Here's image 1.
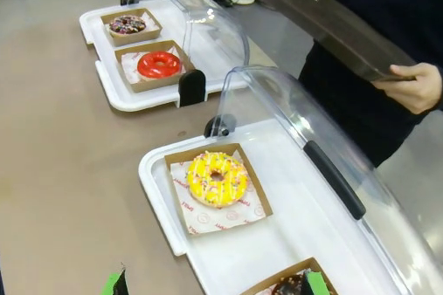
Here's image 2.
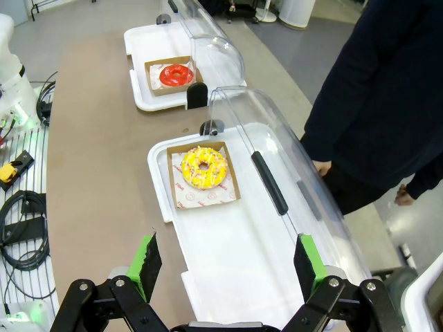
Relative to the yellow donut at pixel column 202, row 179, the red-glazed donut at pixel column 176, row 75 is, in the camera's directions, 8.6cm to the left, 27.7cm up and 14.7cm forward.
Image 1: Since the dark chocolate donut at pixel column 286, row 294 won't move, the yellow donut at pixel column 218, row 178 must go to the right in the image to meet it.
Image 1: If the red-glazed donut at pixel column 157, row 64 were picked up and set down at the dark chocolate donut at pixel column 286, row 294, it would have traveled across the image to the right.
